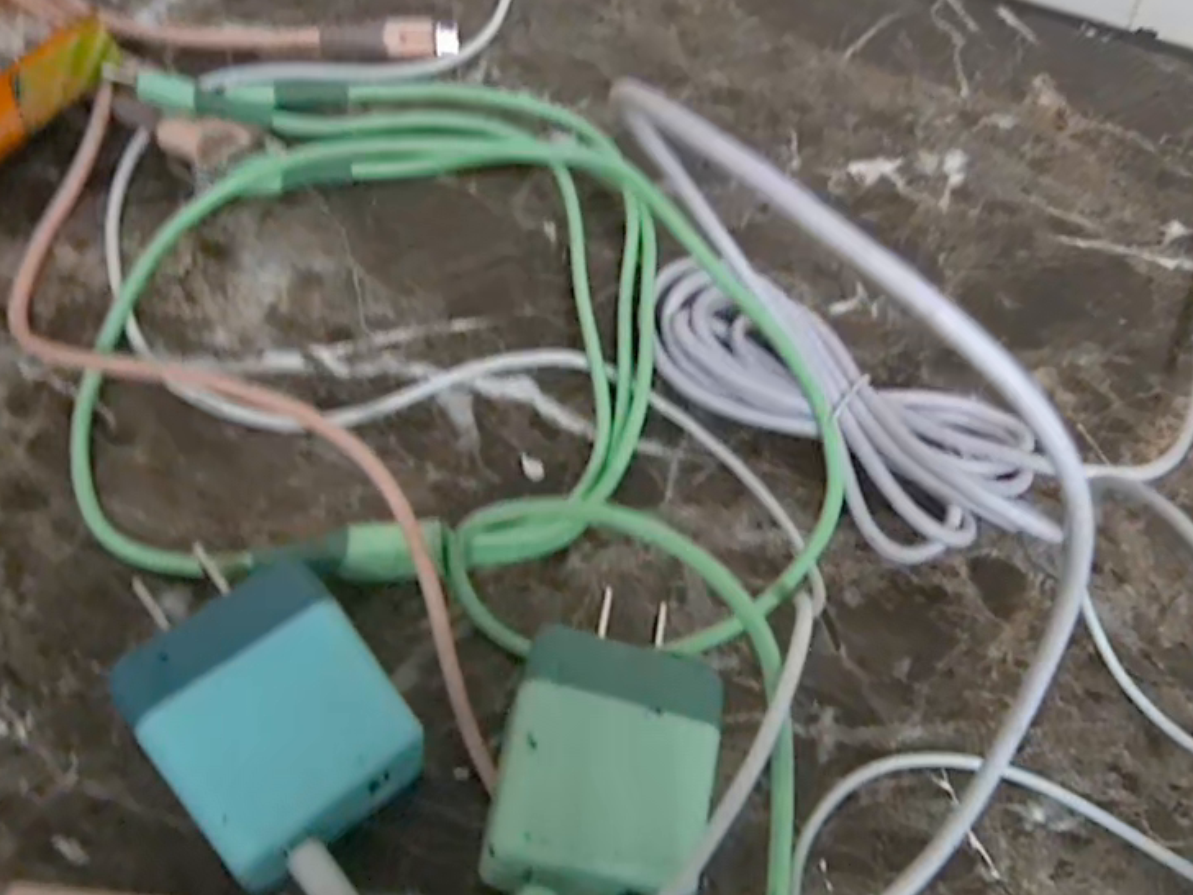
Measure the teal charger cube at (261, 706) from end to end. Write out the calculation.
Physical size ≈ 4.8 cm
Edge pixels: (195, 611), (348, 829)
Size in pixels = sqrt((348 - 195)^2 + (829 - 611)^2) = 266 px
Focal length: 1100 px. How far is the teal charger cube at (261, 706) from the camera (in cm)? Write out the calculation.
Distance = focal length * physical size / size in pixels = 1100 * 4.8 / 266 = 19.8 cm
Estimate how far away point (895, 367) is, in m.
0.309
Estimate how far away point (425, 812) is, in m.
0.227
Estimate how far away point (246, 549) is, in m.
0.242
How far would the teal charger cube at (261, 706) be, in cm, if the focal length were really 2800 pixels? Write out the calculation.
Distance = focal length * physical size / size in pixels = 2800 * 4.8 / 266 = 50.5 cm
